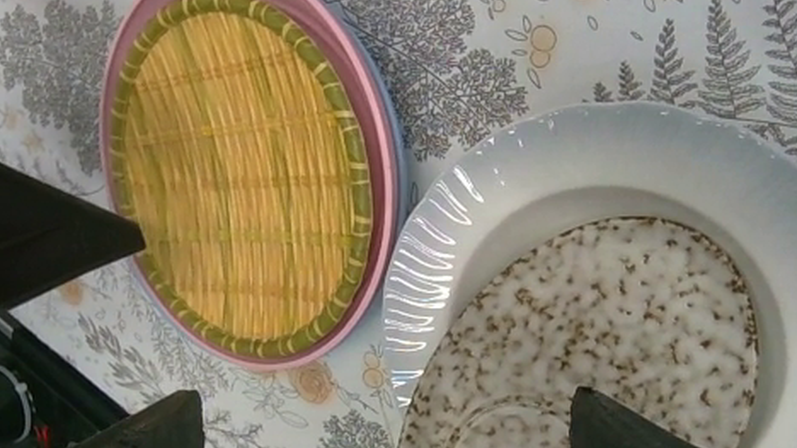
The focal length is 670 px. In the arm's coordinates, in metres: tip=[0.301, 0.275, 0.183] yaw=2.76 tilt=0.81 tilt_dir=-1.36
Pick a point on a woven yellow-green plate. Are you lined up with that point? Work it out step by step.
Woven yellow-green plate: pixel (239, 149)
Going straight down, the gripper lands at: (565, 299)
Offset right in the picture ≈ -0.169 m
Offset up in the picture ≈ 0.059 m
Picture right, in the arm's axes = (cos(yaw), sin(yaw)) = (cos(2.76), sin(2.76)) = (-0.928, 0.372)
Picture up, in the arm's axes = (-sin(yaw), cos(yaw)) = (-0.372, -0.928)
Move = offset right × picture right + offset up × picture up = -0.169 × (-0.928, 0.372) + 0.059 × (-0.372, -0.928) = (0.135, -0.118) m
Goal = tip + move = (0.301, 0.275) + (0.135, -0.118) = (0.436, 0.157) m
Length of the move = √(0.135² + (-0.118)²) = 0.179 m
Lined up (within 0.02 m)? 0.179 ≥ 0.02, so no
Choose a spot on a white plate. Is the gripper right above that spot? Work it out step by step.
White plate: pixel (567, 167)
Going straight down, the gripper lands at: (565, 299)
Offset right in the picture ≈ 0.001 m
Offset up in the picture ≈ 0.050 m
Picture right, in the arm's axes = (cos(yaw), sin(yaw)) = (cos(2.76), sin(2.76)) = (-0.928, 0.372)
Picture up, in the arm's axes = (-sin(yaw), cos(yaw)) = (-0.372, -0.928)
Move = offset right × picture right + offset up × picture up = 0.001 × (-0.928, 0.372) + 0.050 × (-0.372, -0.928) = (-0.020, -0.046) m
Goal = tip + move = (0.301, 0.275) + (-0.020, -0.046) = (0.281, 0.229) m
Length of the move = √((-0.020)² + (-0.046)²) = 0.050 m
Lined up (within 0.02 m)? 0.050 ≥ 0.02, so no
